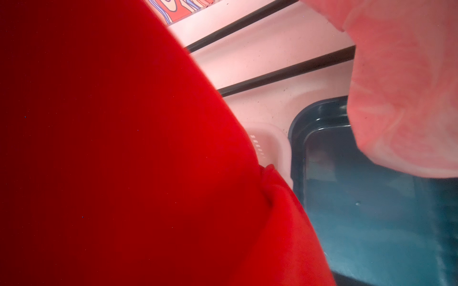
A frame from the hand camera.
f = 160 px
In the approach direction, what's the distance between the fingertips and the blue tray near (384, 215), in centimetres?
8.6cm

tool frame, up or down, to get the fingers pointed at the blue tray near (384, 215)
down

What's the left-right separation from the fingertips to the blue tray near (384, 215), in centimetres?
21.0cm to the right

